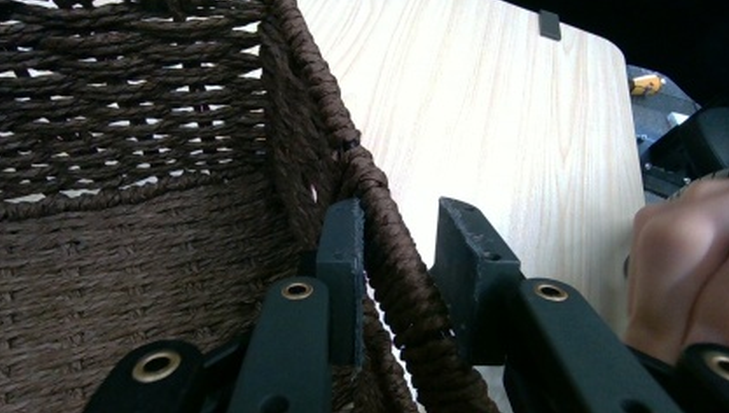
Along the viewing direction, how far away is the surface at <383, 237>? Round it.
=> 9 centimeters
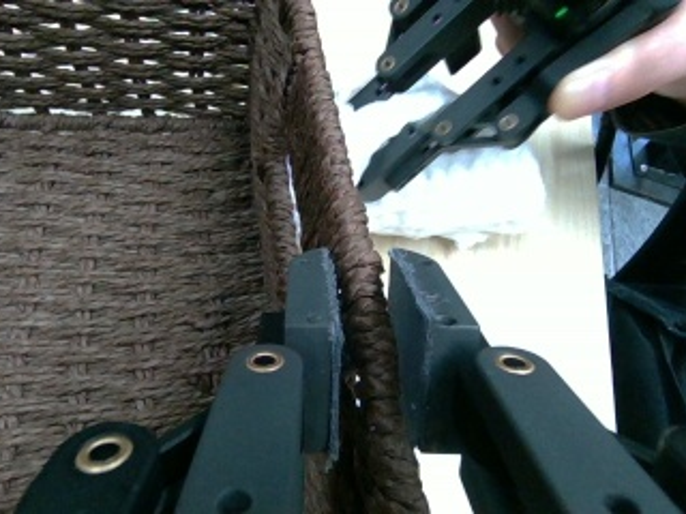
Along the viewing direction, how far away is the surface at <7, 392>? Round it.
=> 18 centimeters
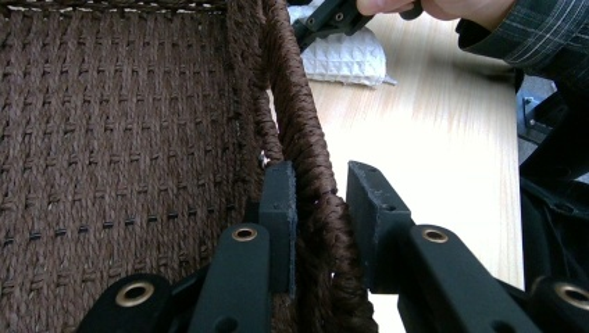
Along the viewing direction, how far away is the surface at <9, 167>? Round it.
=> 19 centimeters
